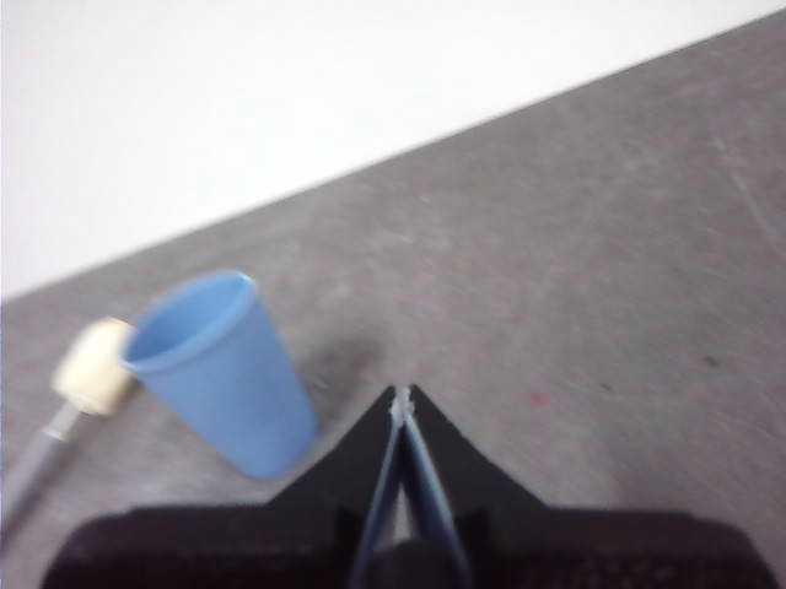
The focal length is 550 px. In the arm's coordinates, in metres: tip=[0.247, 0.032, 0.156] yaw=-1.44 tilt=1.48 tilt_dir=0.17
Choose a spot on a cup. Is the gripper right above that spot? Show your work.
Cup: pixel (221, 367)
Spot straight below the gripper: below the image
Error right in the image ≈ -0.117 m
Error up in the image ≈ 0.134 m
Image right, in the arm's axes = (cos(yaw), sin(yaw)) = (cos(-1.44), sin(-1.44)) = (0.130, -0.991)
Image up, in the arm's axes = (-sin(yaw), cos(yaw)) = (0.991, 0.130)
Move = error right × image right + error up × image up = -0.117 × (0.130, -0.991) + 0.134 × (0.991, 0.130) = (0.118, 0.133) m
New position = tip + move = (0.247, 0.032) + (0.118, 0.133) = (0.365, 0.165) m
Length of the move = √(0.118² + 0.133²) = 0.178 m
Lined up (within 0.02 m)? 0.178 ≥ 0.02, so no
